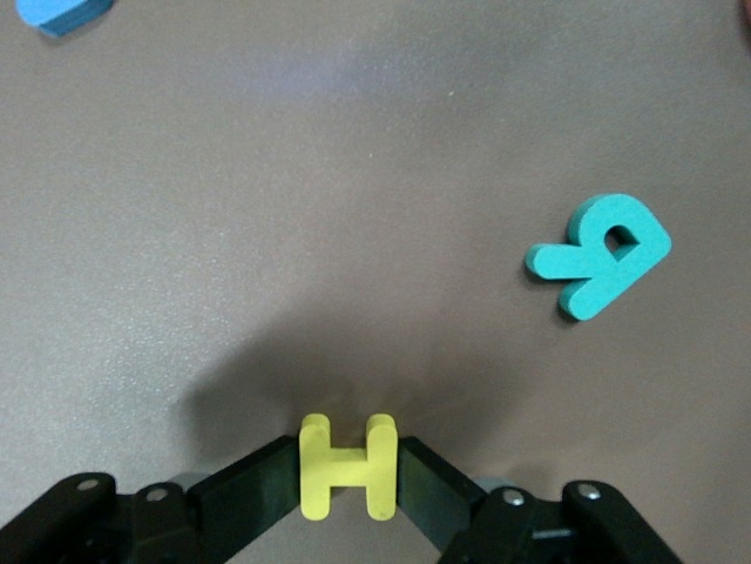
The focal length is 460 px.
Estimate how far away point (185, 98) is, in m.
0.12
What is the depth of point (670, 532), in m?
0.15
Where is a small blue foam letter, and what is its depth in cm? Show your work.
Pixel: (603, 273)
Edges: (566, 279), (648, 209)
Size in the image = sqrt((648 - 566)**2 + (279 - 209)**2) = 108 px
Actual size ~ 2.9 cm
Depth = focal length * actual size / size in the image = 460 * 2.9 / 108 = 12.4 cm
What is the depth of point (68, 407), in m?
0.14
